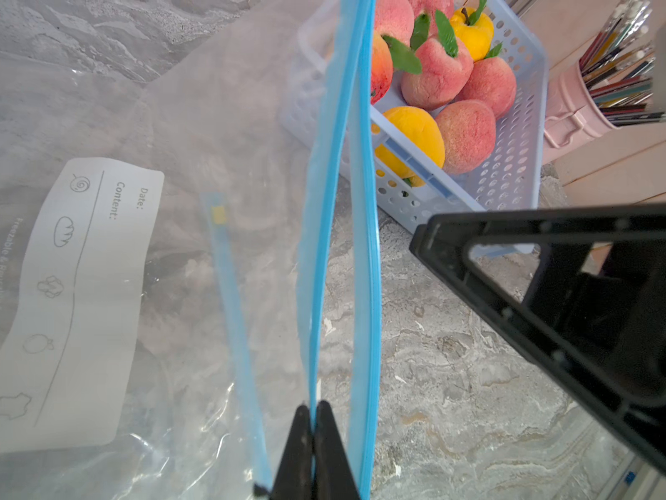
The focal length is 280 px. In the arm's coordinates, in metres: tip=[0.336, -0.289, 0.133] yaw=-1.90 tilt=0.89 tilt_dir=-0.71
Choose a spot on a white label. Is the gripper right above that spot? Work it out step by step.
White label: at (47, 400)
Where the gripper would land: (244, 386)
Offset right in the picture ≈ -0.108 m
Offset up in the picture ≈ -0.003 m
Picture right, in the arm's axes = (cos(yaw), sin(yaw)) = (cos(-1.90), sin(-1.90)) = (-0.323, -0.946)
Picture up, in the arm's axes = (-sin(yaw), cos(yaw)) = (0.946, -0.323)
Move = offset right × picture right + offset up × picture up = -0.108 × (-0.323, -0.946) + (-0.003) × (0.946, -0.323) = (0.032, 0.103) m
Target = tip + move = (0.336, -0.289) + (0.032, 0.103) = (0.368, -0.186) m
Length of the move = √(0.032² + 0.103²) = 0.108 m
Lined up (within 0.02 m)? 0.108 ≥ 0.02, so no
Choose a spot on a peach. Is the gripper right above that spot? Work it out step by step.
Peach: at (466, 120)
Where the gripper would land: (244, 386)
Offset right in the picture ≈ 0.193 m
Offset up in the picture ≈ 0.231 m
Picture right, in the arm's axes = (cos(yaw), sin(yaw)) = (cos(-1.90), sin(-1.90)) = (-0.323, -0.946)
Picture up, in the arm's axes = (-sin(yaw), cos(yaw)) = (0.946, -0.323)
Move = offset right × picture right + offset up × picture up = 0.193 × (-0.323, -0.946) + 0.231 × (0.946, -0.323) = (0.156, -0.257) m
Target = tip + move = (0.336, -0.289) + (0.156, -0.257) = (0.492, -0.546) m
Length of the move = √(0.156² + (-0.257)²) = 0.301 m
Lined up (within 0.02 m)? 0.301 ≥ 0.02, so no
